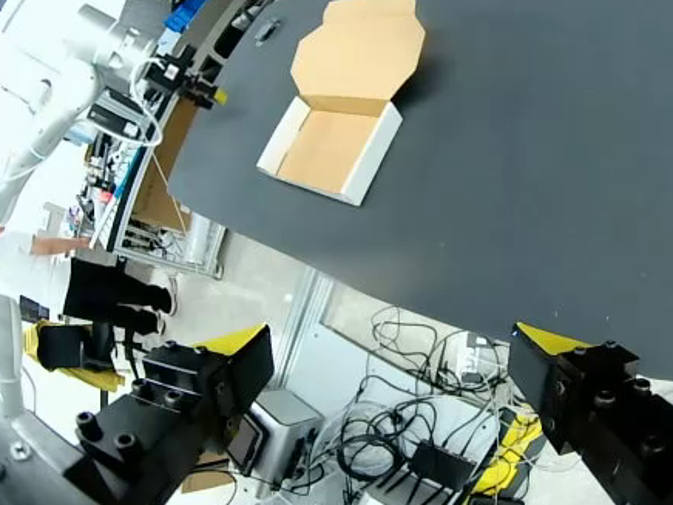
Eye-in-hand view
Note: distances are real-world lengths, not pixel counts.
(1) How far does pixel (439, 377) sit from pixel (247, 124)?
Solution: ~93.6 cm
(2) What is the direct line distance between pixel (493, 334) and pixel (402, 470)?
Solution: ~90.8 cm
(3) distance camera pixel (493, 334)
Solution: ~29.5 cm
(4) Between pixel (371, 235) and pixel (402, 470), what's closest to the camera?
Solution: pixel (371, 235)
(5) What's the depth to pixel (439, 377)?
Solution: ~99.3 cm
(6) Which of these is closer to the viewer: pixel (247, 124) or pixel (545, 420)?
Solution: pixel (545, 420)
(7) How much distance separates the camera from pixel (431, 240)?
Solution: ~35.7 cm
